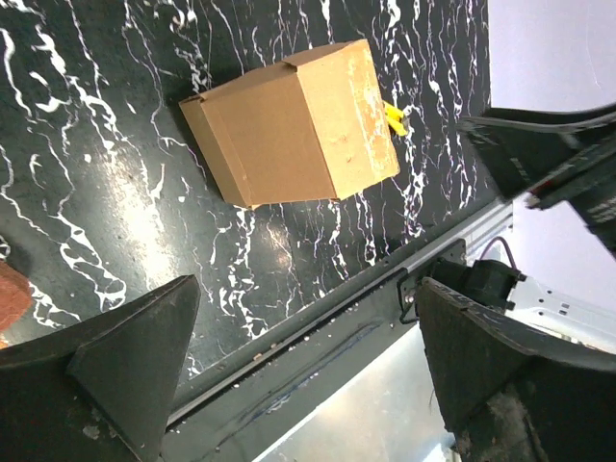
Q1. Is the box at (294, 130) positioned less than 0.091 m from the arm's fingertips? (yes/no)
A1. no

